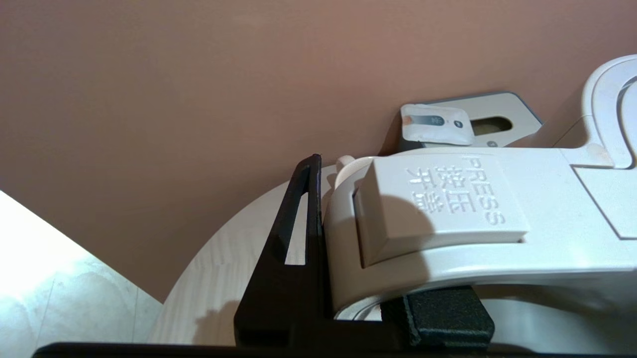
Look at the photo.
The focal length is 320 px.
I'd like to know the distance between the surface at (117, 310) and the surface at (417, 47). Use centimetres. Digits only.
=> 131
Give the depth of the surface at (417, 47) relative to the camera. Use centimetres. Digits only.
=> 39
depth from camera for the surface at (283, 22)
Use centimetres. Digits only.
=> 33
